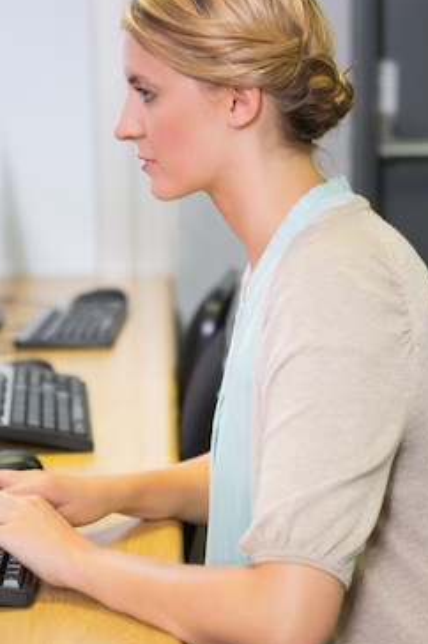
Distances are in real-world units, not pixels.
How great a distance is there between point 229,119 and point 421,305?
27cm

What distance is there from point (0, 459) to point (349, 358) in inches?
28.2

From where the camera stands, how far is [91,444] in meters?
2.05

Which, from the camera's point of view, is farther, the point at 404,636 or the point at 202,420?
the point at 202,420

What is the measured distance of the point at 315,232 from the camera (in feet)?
4.37

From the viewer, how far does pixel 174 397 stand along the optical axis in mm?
2417

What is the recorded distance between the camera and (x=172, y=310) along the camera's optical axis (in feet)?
10.8

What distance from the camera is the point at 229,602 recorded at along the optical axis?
1.23m

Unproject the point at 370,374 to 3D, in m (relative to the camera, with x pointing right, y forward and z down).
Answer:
(0.13, 1.23, 0.04)

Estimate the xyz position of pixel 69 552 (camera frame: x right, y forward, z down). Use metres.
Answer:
(-0.13, 1.37, 0.21)

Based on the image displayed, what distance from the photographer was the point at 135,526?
1649 mm

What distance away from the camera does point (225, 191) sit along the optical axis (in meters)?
1.43

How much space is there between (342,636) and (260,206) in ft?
1.34

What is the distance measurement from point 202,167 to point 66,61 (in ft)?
7.39

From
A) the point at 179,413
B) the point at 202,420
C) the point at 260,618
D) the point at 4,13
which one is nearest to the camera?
the point at 260,618

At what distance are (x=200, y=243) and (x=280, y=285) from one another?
2347 millimetres

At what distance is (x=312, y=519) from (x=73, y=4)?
8.51 feet

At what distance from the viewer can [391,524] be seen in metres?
1.32

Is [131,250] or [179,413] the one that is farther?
[131,250]

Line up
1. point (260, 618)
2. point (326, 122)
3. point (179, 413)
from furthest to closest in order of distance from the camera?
point (179, 413) → point (326, 122) → point (260, 618)

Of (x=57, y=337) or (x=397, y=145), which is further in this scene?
(x=397, y=145)

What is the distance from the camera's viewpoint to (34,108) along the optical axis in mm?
3621

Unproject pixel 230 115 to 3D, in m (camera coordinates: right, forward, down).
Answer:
(0.02, 1.40, -0.19)
